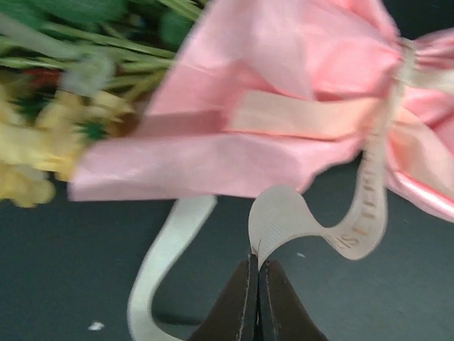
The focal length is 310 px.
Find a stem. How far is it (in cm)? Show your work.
Position in the image: (62, 29)
Edge pixels: (44, 25), (172, 56)
Apparent size = sqrt((172 - 44)^2 + (56 - 25)^2) = 132 px
True size: about 6.7 cm
Distance from the camera = focal length * true size / apparent size = 310 * 6.7 / 132 = 15.7 cm
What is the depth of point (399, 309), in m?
0.213
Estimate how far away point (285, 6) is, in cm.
11.5
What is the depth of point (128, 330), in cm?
22.6
